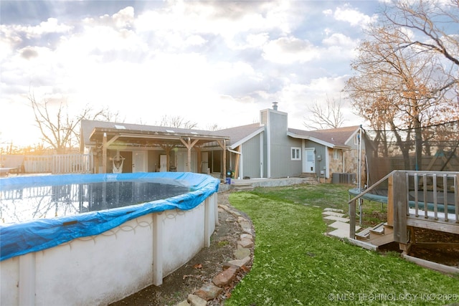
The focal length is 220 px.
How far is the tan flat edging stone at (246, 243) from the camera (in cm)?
364.9
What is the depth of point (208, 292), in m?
2.33
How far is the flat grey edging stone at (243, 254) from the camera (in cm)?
330.5
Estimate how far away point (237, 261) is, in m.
2.99
